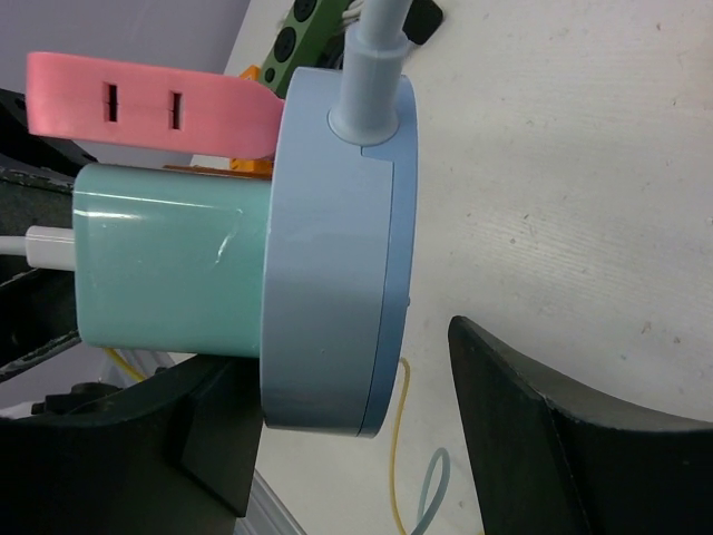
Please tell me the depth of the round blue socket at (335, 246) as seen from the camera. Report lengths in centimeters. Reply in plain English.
Roughly 8.3 centimetres.
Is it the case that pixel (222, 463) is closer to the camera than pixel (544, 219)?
Yes.
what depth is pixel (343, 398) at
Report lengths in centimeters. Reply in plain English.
9.2 centimetres or so.
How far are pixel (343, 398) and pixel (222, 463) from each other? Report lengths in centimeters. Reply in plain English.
approx 3.3 centimetres
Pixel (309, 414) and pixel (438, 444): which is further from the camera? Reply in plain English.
Pixel (438, 444) lies farther out.
